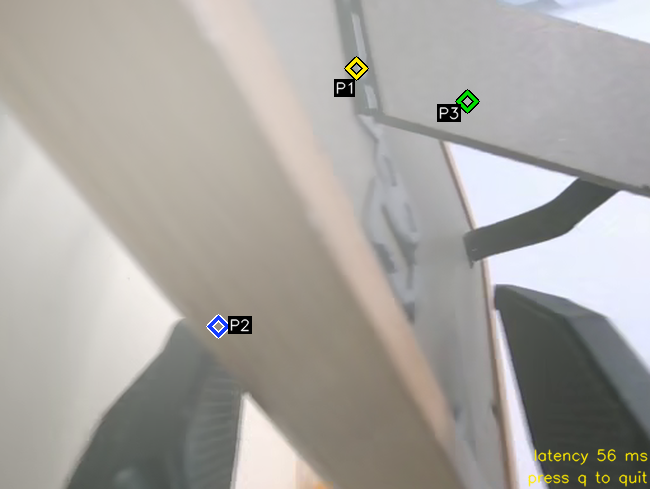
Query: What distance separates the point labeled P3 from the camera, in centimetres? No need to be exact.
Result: Approx. 9 centimetres.
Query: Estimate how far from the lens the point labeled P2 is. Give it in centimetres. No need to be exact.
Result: Approx. 6 centimetres.
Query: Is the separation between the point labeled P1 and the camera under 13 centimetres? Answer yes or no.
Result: Yes.
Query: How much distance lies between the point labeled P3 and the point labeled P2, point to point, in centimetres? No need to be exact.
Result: Approx. 6 centimetres.
